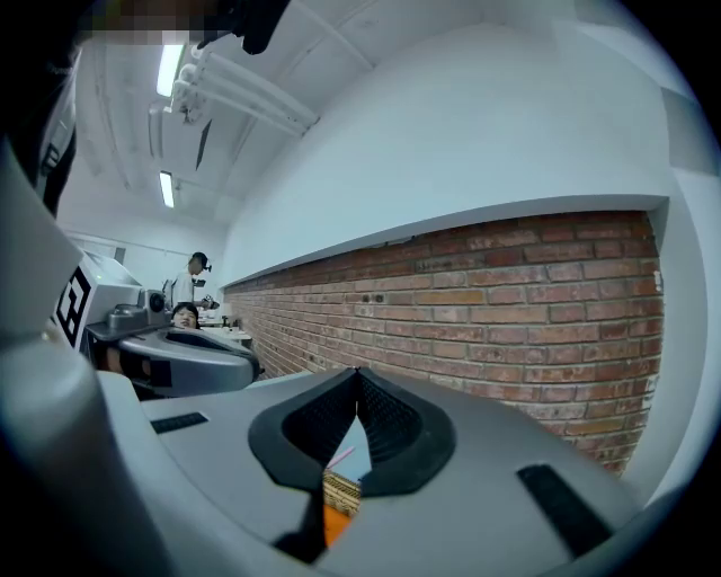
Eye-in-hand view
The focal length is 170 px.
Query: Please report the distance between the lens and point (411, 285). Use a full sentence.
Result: The distance from the camera to point (411, 285) comes out to 0.611 m.
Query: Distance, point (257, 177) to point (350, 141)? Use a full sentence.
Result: The real-world distance between point (257, 177) and point (350, 141) is approximately 2.401 m.
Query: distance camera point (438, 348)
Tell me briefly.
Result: Along the camera's viewing axis, point (438, 348) is 0.518 m out.
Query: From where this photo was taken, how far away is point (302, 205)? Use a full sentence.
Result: Seen from the camera, point (302, 205) lies at a depth of 0.975 m.
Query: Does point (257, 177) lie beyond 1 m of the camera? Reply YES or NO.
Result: YES.
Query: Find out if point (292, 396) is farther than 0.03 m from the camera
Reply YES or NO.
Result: YES.
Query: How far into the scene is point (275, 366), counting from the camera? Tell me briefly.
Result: From the lens, point (275, 366) is about 1.221 m away.
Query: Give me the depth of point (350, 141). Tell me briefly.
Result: The camera is separated from point (350, 141) by 0.764 m.
